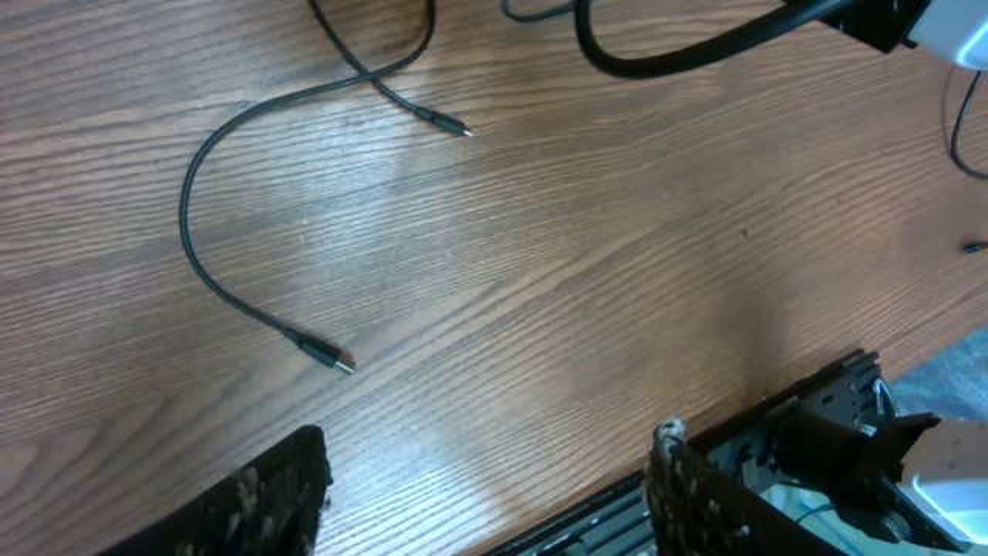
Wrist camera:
Tell me the horizontal and vertical moves to align the end effector with the small plug seen at (437, 118). [mm] Say it as you would aloud.
Thirty-nine millimetres to the left and twenty millimetres up.
Estimate how much forward motion is left before the fingertips draw even with the small plug seen at (437, 118). [mm] Say it as you would aloud.
Two hundred eighty-four millimetres.
